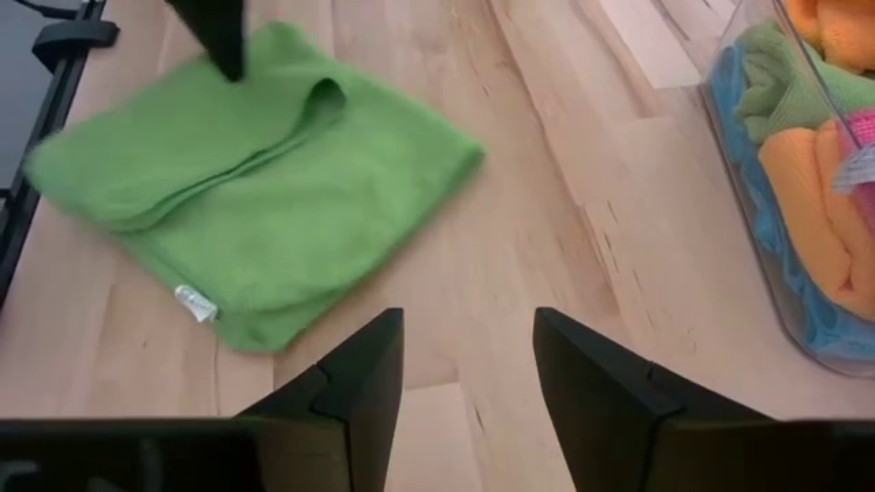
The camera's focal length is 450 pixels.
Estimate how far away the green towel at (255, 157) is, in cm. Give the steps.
Real size ≈ 19.0 cm
Edges: (158, 278), (334, 62)
Apparent size = √((334 − 158)² + (278 − 62)²) = 279 px
Depth = focal length × real size / apparent size = 450 × 19.0 / 279 = 30.6 cm
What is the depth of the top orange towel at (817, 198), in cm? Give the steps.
Real size ≈ 10.0 cm
Edges: (793, 129), (857, 315)
Apparent size = √((857 − 793)² + (315 − 129)²) = 197 px
Depth = focal length × real size / apparent size = 450 × 10.0 / 197 = 22.8 cm
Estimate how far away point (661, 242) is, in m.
0.262
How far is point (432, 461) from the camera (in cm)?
20.4
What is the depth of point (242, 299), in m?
0.245
